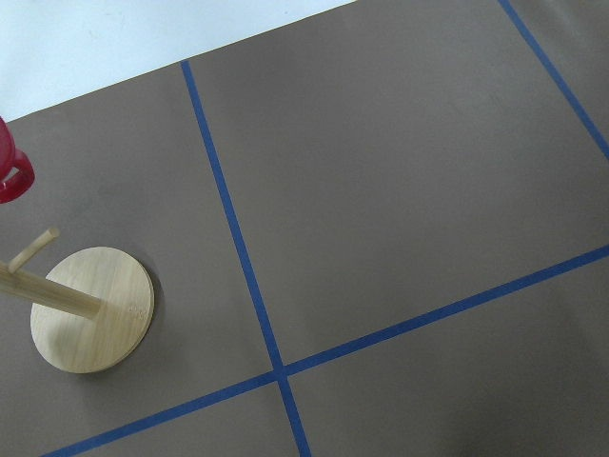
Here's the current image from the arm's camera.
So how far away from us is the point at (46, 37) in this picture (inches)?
approximately 24.7 in
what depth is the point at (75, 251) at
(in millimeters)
approximately 482 mm
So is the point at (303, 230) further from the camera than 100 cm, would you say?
no
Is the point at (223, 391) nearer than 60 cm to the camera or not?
yes
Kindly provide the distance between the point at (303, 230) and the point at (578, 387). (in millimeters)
approximately 293 mm
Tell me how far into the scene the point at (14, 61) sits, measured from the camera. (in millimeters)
approximately 608 mm
